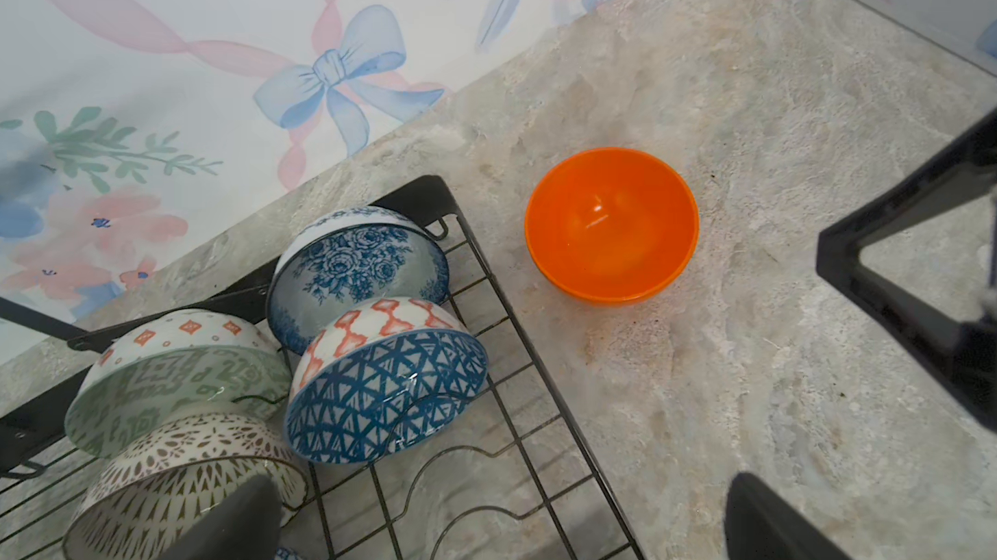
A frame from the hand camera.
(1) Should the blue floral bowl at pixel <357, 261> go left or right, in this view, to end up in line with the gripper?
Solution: right
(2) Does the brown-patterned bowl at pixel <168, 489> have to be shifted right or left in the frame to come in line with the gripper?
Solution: right
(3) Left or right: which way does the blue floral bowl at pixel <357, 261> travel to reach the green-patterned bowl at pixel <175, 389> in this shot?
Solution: left
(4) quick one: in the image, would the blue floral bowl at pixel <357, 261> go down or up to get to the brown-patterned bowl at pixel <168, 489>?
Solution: down
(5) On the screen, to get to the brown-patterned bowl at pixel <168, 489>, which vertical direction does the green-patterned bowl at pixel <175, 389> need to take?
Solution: down
